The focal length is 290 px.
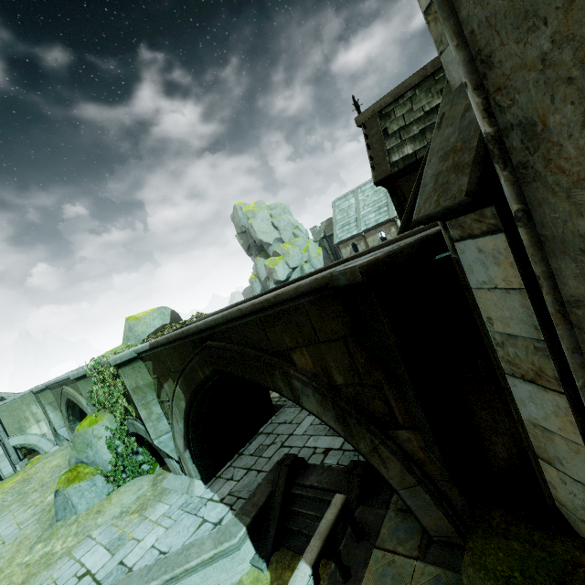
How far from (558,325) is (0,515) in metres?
23.1

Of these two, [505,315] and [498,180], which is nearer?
[498,180]

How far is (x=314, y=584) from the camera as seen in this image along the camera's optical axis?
15.0 ft

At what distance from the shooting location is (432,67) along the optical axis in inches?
423

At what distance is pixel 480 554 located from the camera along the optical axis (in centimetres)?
355

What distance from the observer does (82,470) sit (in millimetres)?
11477

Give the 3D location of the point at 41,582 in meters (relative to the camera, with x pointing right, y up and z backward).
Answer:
(-7.14, -8.26, -8.32)

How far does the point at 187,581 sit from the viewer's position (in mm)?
6879

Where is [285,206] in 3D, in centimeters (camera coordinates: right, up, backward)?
(-115, 1444, -4891)

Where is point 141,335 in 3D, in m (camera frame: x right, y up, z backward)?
(-8.59, -2.41, -16.61)

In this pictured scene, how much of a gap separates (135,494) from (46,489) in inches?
347

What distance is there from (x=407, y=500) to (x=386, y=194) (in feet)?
120

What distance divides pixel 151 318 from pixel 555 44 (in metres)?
18.6

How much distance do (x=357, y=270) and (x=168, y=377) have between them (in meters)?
7.49

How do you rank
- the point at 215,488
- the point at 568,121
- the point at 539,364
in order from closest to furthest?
the point at 568,121 < the point at 539,364 < the point at 215,488

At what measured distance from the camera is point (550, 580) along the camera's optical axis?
307 centimetres

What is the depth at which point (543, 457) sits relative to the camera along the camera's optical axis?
338cm

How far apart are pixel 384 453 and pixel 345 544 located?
7.64ft

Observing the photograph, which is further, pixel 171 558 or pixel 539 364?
pixel 171 558

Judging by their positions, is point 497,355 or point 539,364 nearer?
point 539,364

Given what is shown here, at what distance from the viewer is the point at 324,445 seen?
353 inches

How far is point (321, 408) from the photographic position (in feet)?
17.9

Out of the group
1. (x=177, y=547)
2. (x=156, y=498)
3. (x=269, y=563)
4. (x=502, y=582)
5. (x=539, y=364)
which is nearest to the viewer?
(x=539, y=364)
